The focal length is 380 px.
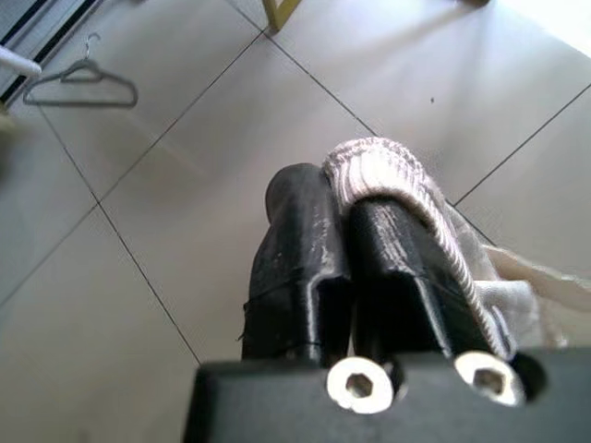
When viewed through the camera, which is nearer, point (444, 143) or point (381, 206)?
point (381, 206)

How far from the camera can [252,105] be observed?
2.750 feet

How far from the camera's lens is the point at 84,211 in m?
0.924

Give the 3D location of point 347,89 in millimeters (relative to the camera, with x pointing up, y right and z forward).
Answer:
(265, 105, 773)

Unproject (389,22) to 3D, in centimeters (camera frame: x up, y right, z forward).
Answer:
(40.6, 19.2, 77.1)

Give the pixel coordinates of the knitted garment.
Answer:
[406,197]

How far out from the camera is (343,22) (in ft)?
2.654

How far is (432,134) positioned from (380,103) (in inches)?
4.75

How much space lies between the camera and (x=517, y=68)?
68.2cm

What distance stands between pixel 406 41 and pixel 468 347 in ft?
2.629

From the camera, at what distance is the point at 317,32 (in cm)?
82.6

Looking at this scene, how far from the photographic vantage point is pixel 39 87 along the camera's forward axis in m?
1.077

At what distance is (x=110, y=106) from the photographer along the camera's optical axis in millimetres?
963

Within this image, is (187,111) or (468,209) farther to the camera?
(187,111)

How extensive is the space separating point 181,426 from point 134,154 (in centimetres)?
62.3

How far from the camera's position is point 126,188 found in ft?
2.937

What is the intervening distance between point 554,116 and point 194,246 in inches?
29.09
